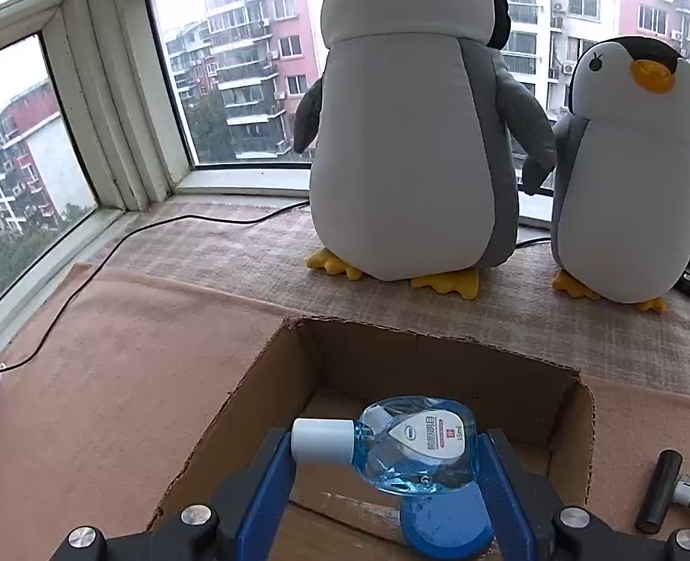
The depth of point (219, 175) is 21.7 inches.
The distance from the camera to point (506, 295) comes out to 12.3 inches.
The range from the camera to point (351, 41) is 9.9 inches.
Between point (506, 295) and point (219, 175), the distance is 16.7 inches.
Point (430, 266) and point (337, 352) differ in depth, and the closer of them is point (337, 352).
Point (558, 161) has a depth from the camera of 10.6 inches.
The z-distance from the camera to point (205, 525) is 2.7 inches.
From point (205, 525) to point (430, 266) it is 10.8 inches.
